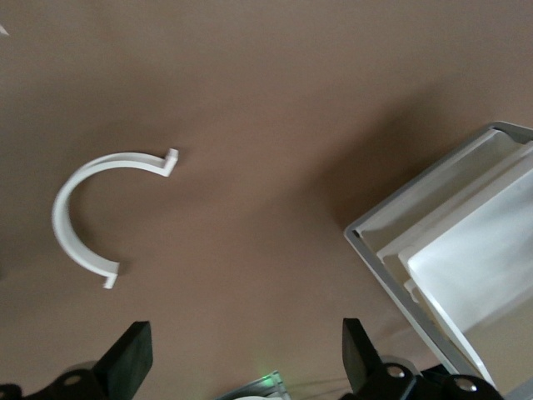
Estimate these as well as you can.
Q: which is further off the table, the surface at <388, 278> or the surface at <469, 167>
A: the surface at <388, 278>
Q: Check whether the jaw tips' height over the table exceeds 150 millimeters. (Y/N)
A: Y
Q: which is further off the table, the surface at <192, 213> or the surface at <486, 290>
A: the surface at <486, 290>
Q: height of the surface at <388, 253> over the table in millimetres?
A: 85 millimeters
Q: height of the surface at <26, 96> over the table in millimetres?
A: 0 millimeters
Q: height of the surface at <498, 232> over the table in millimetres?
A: 157 millimeters
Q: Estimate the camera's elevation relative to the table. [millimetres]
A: 368 millimeters
